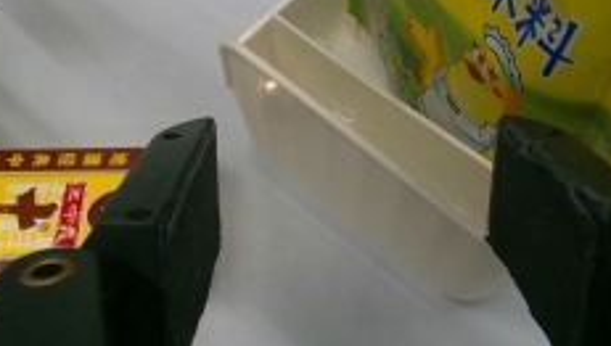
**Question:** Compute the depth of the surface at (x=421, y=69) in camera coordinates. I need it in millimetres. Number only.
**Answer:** 199

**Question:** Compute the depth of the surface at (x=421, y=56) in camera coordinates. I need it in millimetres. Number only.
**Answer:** 195

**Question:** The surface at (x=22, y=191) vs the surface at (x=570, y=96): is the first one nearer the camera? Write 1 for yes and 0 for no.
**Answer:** 0

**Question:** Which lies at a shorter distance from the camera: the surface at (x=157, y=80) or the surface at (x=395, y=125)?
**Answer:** surface at (x=395, y=125)

